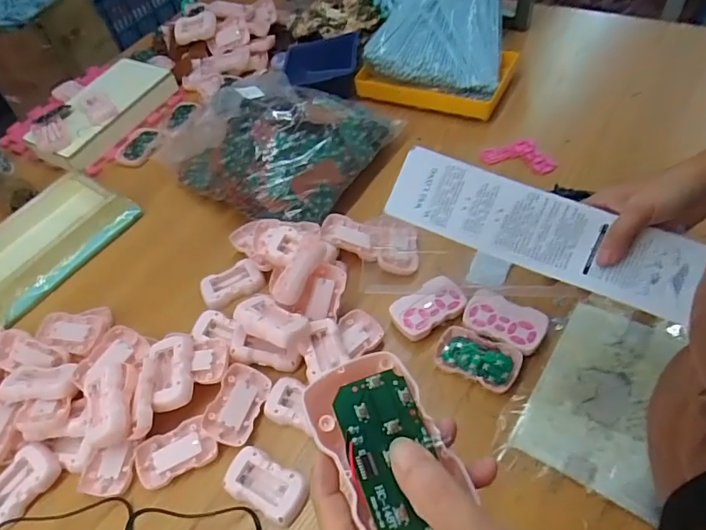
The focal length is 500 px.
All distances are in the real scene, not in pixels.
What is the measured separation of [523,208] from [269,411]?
343 mm

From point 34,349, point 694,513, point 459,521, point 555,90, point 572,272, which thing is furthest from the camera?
point 555,90

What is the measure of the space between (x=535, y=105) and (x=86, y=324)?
77.5 cm

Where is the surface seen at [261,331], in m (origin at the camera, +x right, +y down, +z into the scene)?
(-0.104, 0.076, 0.562)

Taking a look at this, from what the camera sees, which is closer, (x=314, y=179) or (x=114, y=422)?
(x=114, y=422)

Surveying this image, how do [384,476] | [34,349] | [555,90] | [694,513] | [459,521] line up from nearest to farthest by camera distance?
[459,521] < [384,476] < [694,513] < [34,349] < [555,90]

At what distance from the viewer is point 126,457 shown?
0.535 metres

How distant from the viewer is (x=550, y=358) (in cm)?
56.9

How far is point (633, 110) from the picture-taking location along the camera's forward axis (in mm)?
817

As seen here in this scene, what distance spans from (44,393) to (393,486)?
1.660 feet

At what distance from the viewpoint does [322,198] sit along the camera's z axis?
0.709 metres

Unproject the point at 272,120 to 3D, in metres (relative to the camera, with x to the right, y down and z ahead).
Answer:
(-0.114, -0.203, 0.707)

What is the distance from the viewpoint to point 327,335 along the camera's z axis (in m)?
0.592

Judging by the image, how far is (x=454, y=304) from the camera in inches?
23.90

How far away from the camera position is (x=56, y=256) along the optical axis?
2.361 ft

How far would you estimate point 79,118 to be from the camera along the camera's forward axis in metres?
0.866

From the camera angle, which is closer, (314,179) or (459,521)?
(459,521)

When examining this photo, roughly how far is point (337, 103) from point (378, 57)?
20.0cm

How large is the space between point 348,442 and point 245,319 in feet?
1.184

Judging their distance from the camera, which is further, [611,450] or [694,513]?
[611,450]

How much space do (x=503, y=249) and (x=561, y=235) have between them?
0.052m

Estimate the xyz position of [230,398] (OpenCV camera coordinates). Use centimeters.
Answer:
(-14.0, 15.2, 55.8)

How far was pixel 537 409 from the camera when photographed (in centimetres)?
53.4
